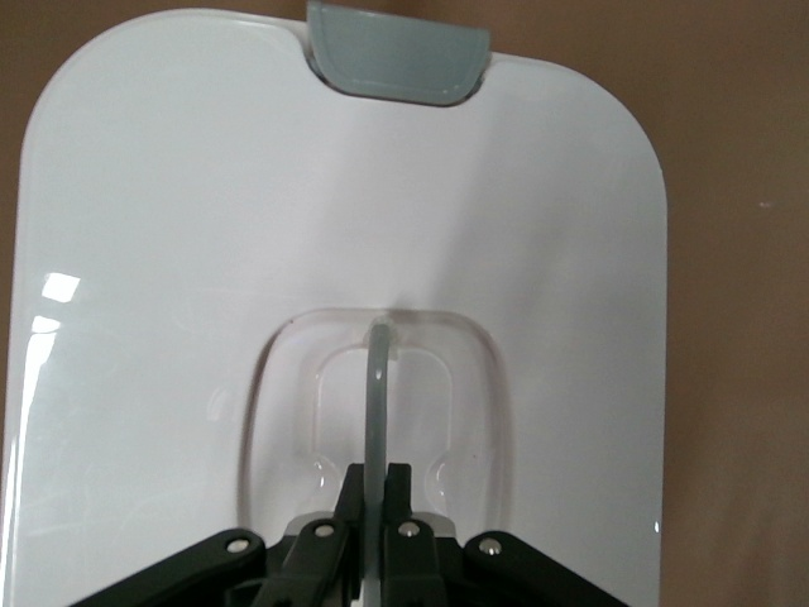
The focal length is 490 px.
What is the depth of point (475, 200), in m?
0.194
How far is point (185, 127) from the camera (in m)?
0.171
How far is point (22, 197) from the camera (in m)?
0.154
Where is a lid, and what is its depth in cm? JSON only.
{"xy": [191, 253], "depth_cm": 17.6}
